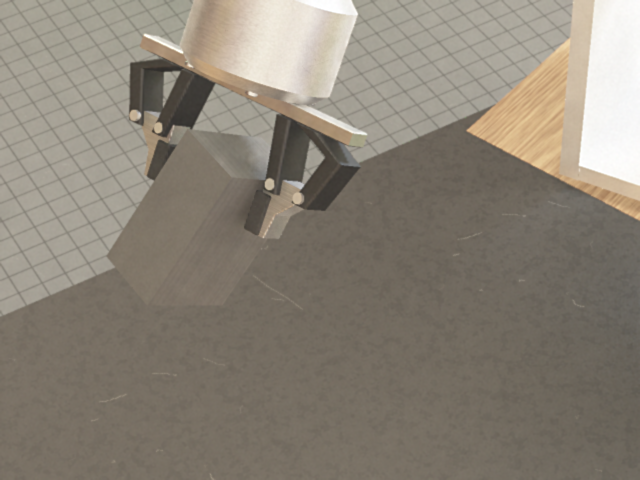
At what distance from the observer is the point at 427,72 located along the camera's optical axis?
93.10 inches

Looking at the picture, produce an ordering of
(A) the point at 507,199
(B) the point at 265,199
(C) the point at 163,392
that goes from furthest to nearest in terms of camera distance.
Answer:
1. (A) the point at 507,199
2. (C) the point at 163,392
3. (B) the point at 265,199

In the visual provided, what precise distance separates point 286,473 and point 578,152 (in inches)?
12.24

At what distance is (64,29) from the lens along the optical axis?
2453 millimetres

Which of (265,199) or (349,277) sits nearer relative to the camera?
(265,199)

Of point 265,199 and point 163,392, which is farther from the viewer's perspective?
point 163,392

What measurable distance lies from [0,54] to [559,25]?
0.747 m

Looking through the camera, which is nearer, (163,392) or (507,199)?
(163,392)

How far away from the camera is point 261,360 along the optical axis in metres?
1.134

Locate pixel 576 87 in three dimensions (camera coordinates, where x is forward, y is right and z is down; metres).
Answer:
(1.178, 0.167, -0.099)

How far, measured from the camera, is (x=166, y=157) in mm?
745

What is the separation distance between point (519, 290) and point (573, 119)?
0.123m

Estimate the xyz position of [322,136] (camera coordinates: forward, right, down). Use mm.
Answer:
(698, 1, -40)

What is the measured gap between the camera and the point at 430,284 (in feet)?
3.848

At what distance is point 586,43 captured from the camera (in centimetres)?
114.8

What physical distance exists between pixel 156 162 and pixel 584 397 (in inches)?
17.41

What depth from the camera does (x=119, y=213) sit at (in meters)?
2.206

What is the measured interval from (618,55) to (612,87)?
25 mm

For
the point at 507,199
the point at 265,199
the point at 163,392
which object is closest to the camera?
the point at 265,199

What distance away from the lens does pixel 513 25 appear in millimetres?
2424

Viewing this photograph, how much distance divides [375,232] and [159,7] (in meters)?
1.334

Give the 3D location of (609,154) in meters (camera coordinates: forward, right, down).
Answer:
(1.230, 0.196, -0.058)

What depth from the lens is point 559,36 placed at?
7.891 feet
